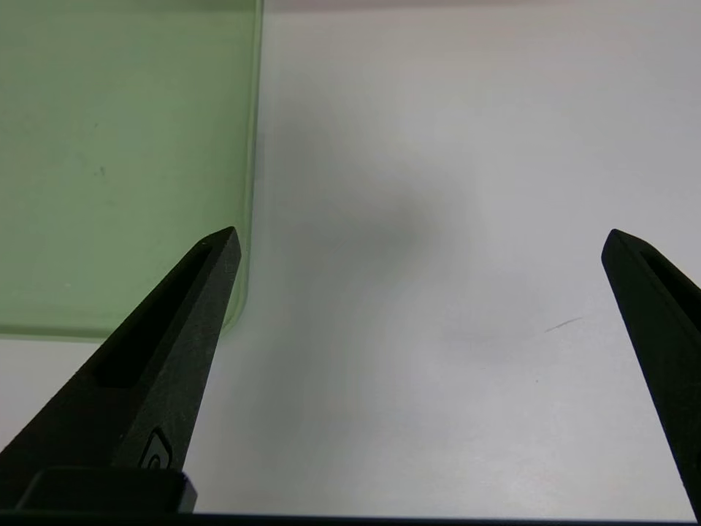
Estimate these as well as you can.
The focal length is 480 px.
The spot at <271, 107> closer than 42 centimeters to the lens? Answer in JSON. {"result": true}
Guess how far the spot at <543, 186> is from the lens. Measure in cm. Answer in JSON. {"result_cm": 29.1}
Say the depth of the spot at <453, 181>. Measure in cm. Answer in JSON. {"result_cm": 29.9}
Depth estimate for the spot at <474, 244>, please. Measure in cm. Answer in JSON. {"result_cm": 29.4}
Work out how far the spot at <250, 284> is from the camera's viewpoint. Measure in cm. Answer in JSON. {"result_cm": 31.2}
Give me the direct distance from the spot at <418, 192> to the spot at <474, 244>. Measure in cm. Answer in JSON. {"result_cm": 4.8}
